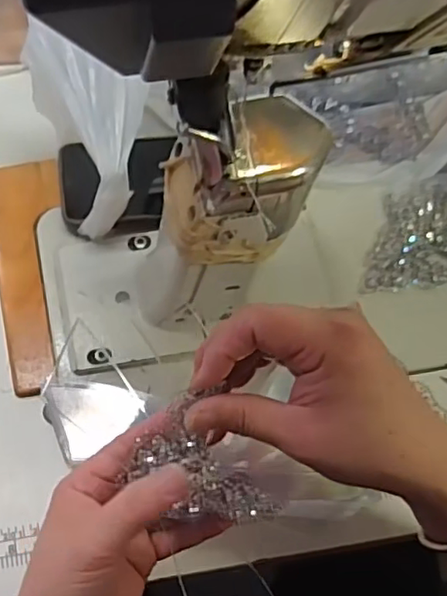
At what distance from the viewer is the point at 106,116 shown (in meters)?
0.42

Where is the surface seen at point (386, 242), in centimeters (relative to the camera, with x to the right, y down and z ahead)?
(12.0, -3.6, 50.9)

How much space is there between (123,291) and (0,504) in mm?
179

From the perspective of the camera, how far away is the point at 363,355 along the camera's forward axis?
0.889 ft

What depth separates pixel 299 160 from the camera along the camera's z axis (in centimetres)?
32.2

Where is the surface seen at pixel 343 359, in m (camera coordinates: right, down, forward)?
(0.049, 0.029, 0.269)

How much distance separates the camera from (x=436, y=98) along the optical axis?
1.826 ft

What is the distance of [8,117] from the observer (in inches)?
22.22

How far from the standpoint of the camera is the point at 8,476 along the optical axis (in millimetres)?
396

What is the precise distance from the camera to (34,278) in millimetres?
464

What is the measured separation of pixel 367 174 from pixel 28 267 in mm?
281

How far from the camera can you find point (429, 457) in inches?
10.60

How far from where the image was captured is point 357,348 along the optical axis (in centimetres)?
27.1

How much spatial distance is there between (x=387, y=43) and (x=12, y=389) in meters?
0.32

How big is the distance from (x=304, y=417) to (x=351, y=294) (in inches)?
9.19

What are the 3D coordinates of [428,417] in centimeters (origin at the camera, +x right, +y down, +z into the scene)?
(8.8, 5.5, 27.9)
